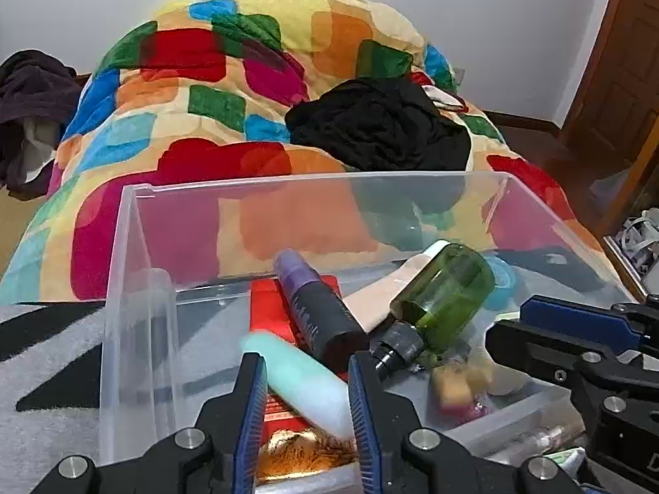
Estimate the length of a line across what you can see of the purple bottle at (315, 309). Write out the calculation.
True span ≈ 2.6 cm
Endpoints: (294, 325), (337, 294)
Span in pixels = √((337 - 294)² + (325 - 294)²) = 53 px
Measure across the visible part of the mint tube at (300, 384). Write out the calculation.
True span ≈ 2.2 cm
Endpoints: (286, 404), (318, 361)
Span in pixels = √((318 - 286)² + (404 - 361)²) = 54 px
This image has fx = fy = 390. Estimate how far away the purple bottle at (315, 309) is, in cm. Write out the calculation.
Distance = focal length × true span / span in pixels = 390 × 2.6 / 53 = 19.1 cm
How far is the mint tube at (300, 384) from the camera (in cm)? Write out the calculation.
Distance = focal length × true span / span in pixels = 390 × 2.2 / 54 = 15.9 cm
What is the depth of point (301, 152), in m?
0.477
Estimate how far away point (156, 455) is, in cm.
7.0
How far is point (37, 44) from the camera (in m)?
1.125
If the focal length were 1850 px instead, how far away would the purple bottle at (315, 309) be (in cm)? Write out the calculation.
Distance = focal length × true span / span in pixels = 1850 × 2.6 / 53 = 90.8 cm
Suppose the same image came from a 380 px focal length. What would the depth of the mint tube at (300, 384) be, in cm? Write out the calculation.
Distance = focal length × true span / span in pixels = 380 × 2.2 / 54 = 15.5 cm
